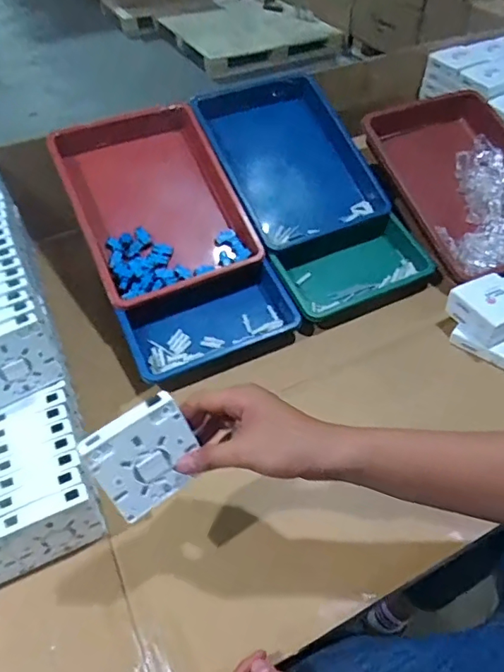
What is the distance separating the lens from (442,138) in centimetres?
95.8

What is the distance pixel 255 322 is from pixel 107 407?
0.242 meters

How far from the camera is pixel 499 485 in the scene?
393mm

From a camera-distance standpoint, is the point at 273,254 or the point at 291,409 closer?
the point at 291,409

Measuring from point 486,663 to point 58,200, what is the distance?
82.3 cm

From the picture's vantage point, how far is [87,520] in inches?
20.21

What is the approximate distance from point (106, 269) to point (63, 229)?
0.196 metres

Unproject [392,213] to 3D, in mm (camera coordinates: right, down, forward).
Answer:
(231, -202, 817)

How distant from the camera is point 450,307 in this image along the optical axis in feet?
2.380

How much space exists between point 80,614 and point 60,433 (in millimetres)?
181

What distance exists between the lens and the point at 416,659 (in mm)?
453

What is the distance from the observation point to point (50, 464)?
51.3 centimetres

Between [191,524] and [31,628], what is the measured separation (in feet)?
0.593

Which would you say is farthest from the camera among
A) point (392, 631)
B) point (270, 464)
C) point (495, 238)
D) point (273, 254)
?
point (495, 238)

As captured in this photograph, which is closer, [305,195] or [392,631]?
[392,631]

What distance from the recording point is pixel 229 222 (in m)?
0.786

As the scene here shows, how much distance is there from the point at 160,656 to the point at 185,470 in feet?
0.626

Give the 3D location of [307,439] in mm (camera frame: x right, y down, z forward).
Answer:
(46, 86, 413)

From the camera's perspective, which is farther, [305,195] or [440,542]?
[305,195]

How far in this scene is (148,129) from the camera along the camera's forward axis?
767 mm

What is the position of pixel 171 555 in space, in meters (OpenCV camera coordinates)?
(-0.085, 0.234, 0.529)

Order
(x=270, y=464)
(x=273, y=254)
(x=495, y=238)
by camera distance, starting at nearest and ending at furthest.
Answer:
(x=270, y=464) < (x=273, y=254) < (x=495, y=238)

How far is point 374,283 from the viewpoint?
2.630ft
